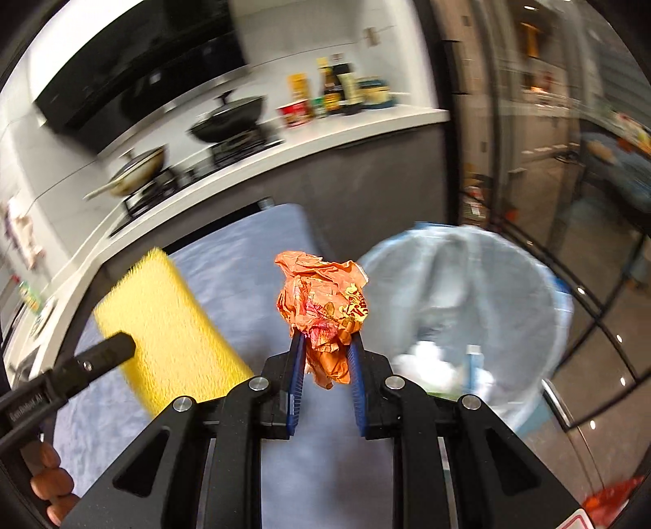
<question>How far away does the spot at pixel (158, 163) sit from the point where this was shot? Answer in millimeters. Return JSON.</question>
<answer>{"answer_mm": 742}</answer>
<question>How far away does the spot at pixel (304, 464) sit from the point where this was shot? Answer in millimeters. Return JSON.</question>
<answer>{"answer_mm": 160}</answer>
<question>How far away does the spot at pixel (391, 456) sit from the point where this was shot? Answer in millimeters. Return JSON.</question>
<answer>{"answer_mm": 151}</answer>
